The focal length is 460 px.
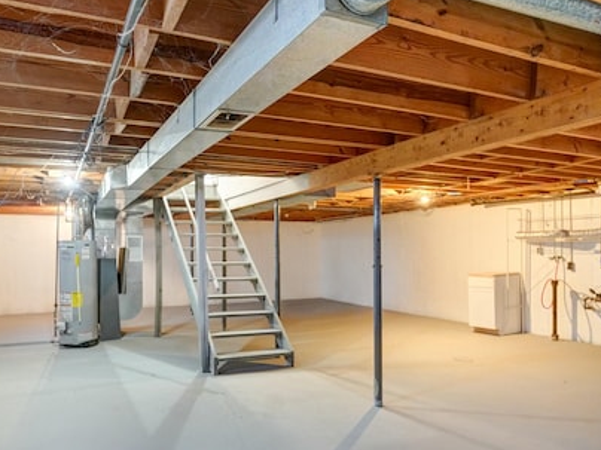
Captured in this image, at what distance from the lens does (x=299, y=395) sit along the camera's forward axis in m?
3.65

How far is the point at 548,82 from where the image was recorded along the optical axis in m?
2.51

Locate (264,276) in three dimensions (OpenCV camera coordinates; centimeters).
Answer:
(-87, 122, 1039)

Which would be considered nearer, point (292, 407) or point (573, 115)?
point (573, 115)

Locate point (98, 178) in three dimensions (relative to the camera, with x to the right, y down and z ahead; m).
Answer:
(-2.28, -0.51, 4.96)

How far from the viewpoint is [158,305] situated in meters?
6.10

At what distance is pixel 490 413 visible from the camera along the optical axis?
338cm

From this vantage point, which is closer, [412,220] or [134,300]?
[134,300]

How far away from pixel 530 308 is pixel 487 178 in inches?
100.0

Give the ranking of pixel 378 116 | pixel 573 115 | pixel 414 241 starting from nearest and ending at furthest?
1. pixel 573 115
2. pixel 378 116
3. pixel 414 241

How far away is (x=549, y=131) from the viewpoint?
263 cm

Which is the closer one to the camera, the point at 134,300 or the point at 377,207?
the point at 377,207

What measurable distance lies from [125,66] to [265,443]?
2253 mm

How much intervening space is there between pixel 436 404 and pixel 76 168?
372 cm

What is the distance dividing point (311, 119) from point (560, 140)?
7.02ft

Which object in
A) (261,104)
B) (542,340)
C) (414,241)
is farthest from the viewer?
(414,241)

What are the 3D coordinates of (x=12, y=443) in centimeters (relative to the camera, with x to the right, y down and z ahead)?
(-178, 135, 257)

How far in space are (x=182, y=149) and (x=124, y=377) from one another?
2571 mm

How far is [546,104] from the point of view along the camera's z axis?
8.49ft

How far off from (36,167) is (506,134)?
3.82m

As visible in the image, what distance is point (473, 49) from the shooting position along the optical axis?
2.28 m

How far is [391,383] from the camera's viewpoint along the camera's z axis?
406 centimetres

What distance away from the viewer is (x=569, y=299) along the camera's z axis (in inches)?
252
